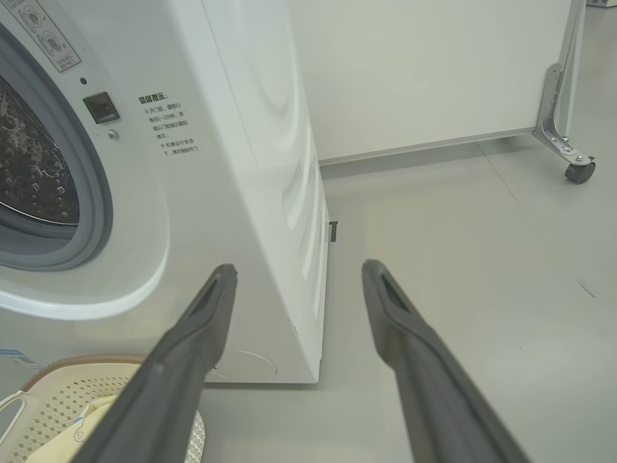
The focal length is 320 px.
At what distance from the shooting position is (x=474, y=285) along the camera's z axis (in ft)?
2.019

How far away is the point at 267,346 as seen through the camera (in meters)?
0.432

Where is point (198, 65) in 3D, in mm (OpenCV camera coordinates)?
(-76, -116, 215)

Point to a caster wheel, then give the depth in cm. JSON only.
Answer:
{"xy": [580, 170], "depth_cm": 73.6}

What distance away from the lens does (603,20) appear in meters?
1.660

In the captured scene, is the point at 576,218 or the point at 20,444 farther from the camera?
the point at 576,218

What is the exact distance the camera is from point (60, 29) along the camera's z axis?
213 millimetres

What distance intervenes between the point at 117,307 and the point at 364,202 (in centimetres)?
65.7

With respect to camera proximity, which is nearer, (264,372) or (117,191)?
(117,191)

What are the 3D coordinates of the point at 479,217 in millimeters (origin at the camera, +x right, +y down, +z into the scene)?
(408, -35, 751)

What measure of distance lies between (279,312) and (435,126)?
702 millimetres

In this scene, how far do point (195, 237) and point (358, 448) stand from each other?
1.223ft

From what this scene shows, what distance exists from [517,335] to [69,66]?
679 millimetres

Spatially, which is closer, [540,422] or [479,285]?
[540,422]

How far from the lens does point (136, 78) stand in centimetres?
21.5

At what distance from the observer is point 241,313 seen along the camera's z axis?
0.387 meters

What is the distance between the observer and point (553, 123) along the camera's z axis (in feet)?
2.713

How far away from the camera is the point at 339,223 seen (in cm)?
83.5

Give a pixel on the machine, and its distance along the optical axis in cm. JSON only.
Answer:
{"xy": [224, 129], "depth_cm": 24.7}
